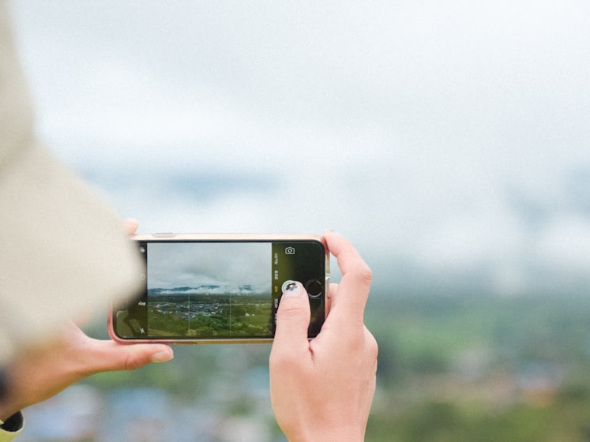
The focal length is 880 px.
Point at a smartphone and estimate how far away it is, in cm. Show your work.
Position in the image: (219, 287)
Edges: (110, 308), (328, 268)
Apparent span = √((328 − 110)² + (308 − 268)²) = 222 px
Physical span ≈ 14.2 cm
Depth = focal length × physical span / apparent span = 880 × 14.2 / 222 = 56.3 cm
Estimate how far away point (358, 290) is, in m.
0.492
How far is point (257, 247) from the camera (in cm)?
56.9
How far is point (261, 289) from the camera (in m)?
0.566
